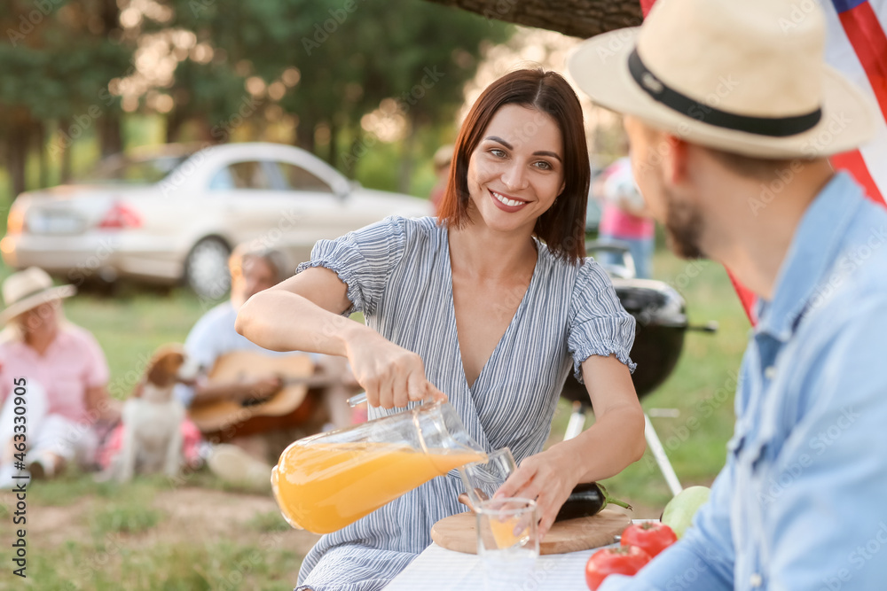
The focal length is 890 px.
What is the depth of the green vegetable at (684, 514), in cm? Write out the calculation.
Endpoints: (709, 489), (677, 538)
True span ~ 12.6 cm
Apparent span = sqrt((709 - 677)**2 + (538 - 489)**2) = 59 px
Distance = focal length * true span / apparent span = 890 * 12.6 / 59 = 190.1 cm
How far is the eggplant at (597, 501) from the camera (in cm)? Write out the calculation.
Endpoints: (554, 520), (631, 507)
True span ~ 17.2 cm
Apparent span = sqrt((631 - 554)**2 + (520 - 507)**2) = 78 px
Distance = focal length * true span / apparent span = 890 * 17.2 / 78 = 196.3 cm
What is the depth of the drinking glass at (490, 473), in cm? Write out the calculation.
Endpoints: (465, 488), (515, 464)
True span ~ 11.4 cm
Apparent span = sqrt((515 - 465)**2 + (488 - 464)**2) = 55 px
Distance = focal length * true span / apparent span = 890 * 11.4 / 55 = 184.5 cm
